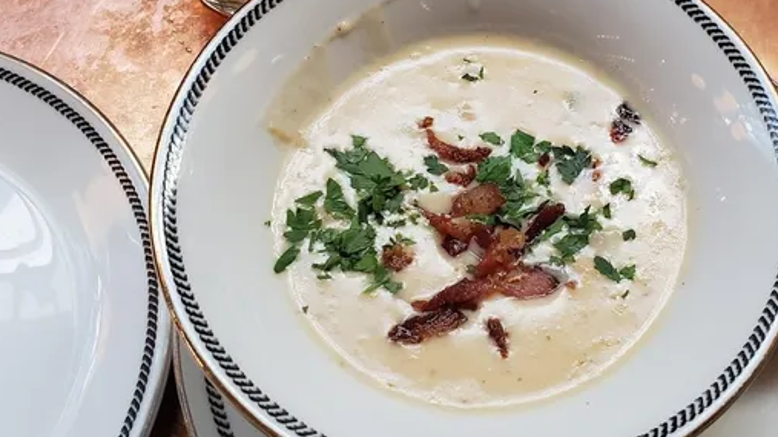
the creamy soup at (487, 118) breadth ... 14.7 cm
the bacon piece at (427, 325) len ... 2.9 cm
estimated 3D distance, the bacon piece at (427, 325) to the creamy soup at (487, 118) ... 9.1 cm
